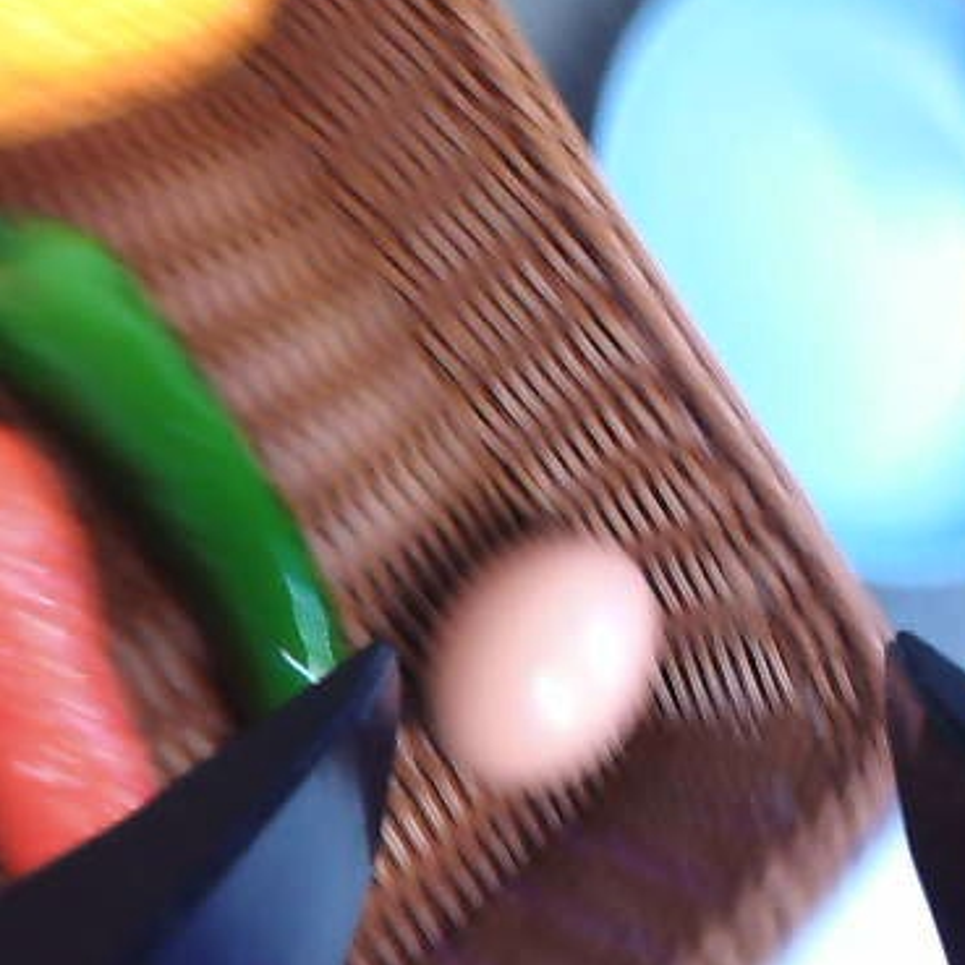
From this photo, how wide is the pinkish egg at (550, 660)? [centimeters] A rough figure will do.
6
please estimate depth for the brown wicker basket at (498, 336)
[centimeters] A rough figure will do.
29
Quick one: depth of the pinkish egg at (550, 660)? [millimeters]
250
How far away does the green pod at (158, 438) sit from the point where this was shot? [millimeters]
224
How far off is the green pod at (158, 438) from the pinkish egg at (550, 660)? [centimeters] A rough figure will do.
9
